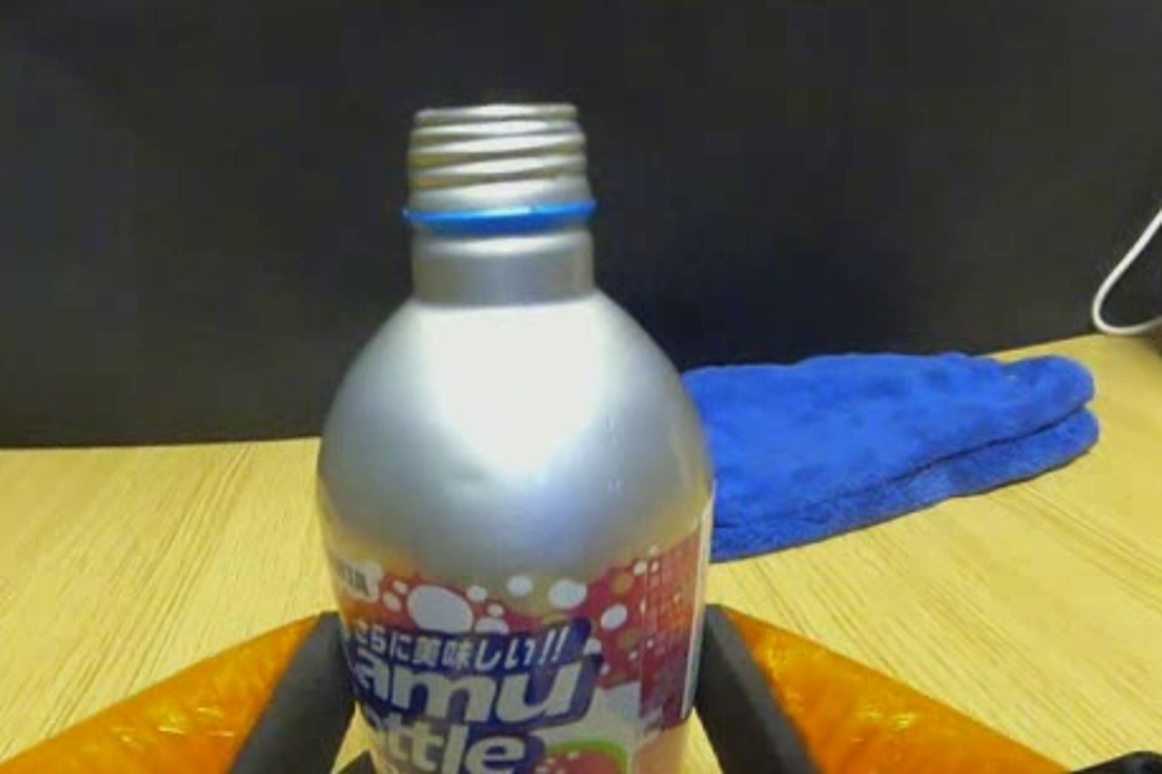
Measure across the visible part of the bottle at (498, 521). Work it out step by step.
Actual size ≈ 5.2 cm
Edges: (320, 521), (709, 521)
Size in the image = 709 - 320 = 389 px
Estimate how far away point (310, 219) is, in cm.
38.5
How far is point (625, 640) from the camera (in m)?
0.097
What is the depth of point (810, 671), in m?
0.108
